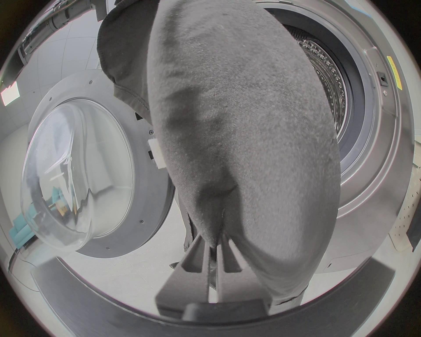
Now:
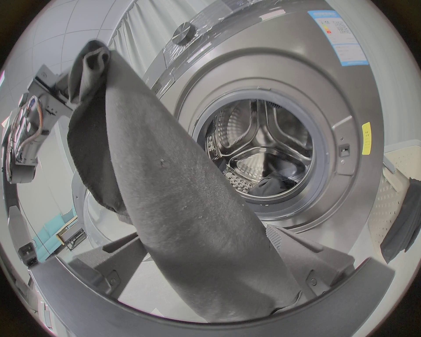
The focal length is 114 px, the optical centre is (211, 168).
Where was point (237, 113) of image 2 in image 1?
hidden
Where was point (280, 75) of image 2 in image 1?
out of view
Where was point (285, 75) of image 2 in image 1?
out of view
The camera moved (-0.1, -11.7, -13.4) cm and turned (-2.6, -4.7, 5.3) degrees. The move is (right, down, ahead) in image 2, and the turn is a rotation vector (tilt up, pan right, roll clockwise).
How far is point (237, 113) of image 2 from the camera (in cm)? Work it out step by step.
Match in image 1: hidden, so can't triangulate
Estimated depth ≈ 48.5 cm
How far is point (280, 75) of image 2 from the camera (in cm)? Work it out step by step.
Match in image 1: out of view, so can't triangulate
Estimated depth ≈ 13.5 cm
